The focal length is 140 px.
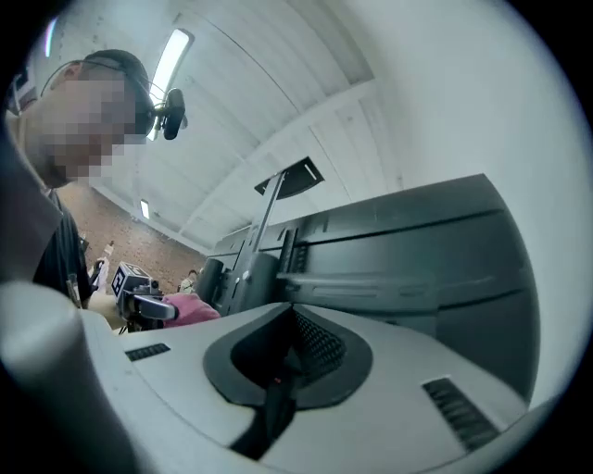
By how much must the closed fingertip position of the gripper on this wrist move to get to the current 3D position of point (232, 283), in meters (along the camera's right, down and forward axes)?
(-0.133, 0.056, 0.183)

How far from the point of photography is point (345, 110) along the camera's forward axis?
969 millimetres

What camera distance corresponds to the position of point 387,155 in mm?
1218

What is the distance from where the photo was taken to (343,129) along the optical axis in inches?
44.21

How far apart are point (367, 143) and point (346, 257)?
149.5cm

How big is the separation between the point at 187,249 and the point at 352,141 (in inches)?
196.60

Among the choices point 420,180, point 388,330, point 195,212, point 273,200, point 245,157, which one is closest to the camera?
point 388,330

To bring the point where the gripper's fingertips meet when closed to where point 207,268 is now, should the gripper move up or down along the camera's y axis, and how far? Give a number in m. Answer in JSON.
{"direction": "down", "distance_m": 0.032}

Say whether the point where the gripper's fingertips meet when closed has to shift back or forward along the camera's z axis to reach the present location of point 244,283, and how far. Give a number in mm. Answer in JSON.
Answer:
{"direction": "forward", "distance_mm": 80}

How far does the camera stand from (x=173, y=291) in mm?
3194

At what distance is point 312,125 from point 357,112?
43.3cm

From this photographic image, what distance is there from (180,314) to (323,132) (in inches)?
62.98

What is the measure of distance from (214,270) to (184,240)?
478.0 centimetres

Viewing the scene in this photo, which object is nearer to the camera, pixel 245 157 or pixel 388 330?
pixel 388 330

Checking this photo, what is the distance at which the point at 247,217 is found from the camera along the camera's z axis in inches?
104.59

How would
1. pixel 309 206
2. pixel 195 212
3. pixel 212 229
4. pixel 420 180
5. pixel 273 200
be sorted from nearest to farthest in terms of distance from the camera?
pixel 273 200 < pixel 420 180 < pixel 309 206 < pixel 195 212 < pixel 212 229

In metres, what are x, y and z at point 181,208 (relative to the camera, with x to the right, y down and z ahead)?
(-2.595, -0.599, 2.659)

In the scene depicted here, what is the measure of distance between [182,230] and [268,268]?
471.8cm

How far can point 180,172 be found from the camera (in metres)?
1.774

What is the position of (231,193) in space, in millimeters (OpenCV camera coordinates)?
(-1044, -674, 2137)

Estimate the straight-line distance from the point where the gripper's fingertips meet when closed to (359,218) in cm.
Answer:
26.0

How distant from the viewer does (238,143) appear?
137.1 cm

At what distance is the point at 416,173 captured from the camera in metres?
1.008

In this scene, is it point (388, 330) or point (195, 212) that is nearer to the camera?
point (388, 330)

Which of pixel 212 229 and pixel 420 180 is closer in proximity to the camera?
pixel 420 180

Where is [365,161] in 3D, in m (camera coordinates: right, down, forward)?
(0.786, -0.818, 1.358)

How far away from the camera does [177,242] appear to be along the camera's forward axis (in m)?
3.605
